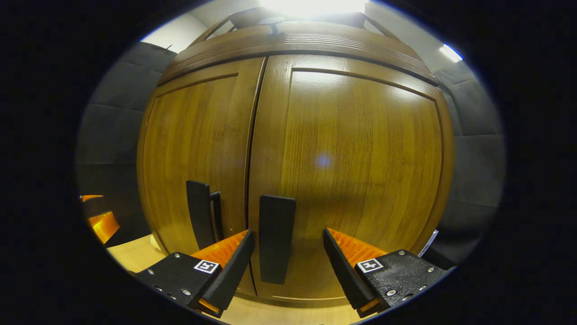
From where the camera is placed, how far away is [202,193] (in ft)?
0.409

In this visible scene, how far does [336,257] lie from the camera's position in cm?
9.1

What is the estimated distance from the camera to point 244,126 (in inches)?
5.97

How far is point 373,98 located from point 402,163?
9.1 centimetres

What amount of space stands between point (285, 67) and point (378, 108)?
0.411ft

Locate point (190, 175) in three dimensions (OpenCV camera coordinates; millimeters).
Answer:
(-136, 15, 163)

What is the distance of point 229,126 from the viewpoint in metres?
0.154

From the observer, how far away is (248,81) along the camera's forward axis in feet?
0.488

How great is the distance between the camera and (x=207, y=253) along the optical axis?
0.263 ft

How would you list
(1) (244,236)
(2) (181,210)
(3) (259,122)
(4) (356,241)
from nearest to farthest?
(4) (356,241), (1) (244,236), (3) (259,122), (2) (181,210)

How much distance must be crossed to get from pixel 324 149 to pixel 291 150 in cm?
3.3

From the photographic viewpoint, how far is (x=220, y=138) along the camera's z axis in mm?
155

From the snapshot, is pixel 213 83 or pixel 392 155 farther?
pixel 213 83

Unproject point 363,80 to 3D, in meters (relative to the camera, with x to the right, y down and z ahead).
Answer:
(0.090, -0.118, 0.130)

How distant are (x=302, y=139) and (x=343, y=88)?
0.084m

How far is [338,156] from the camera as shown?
0.138 meters

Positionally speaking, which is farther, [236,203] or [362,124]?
[236,203]

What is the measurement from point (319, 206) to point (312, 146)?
2.76 inches

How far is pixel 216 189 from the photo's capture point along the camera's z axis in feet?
0.521

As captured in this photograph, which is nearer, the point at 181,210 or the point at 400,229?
the point at 400,229

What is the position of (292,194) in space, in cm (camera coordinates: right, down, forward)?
(0.3, 3.3, 14.6)

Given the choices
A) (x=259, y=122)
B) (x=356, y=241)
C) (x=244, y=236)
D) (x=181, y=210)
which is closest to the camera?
(x=356, y=241)
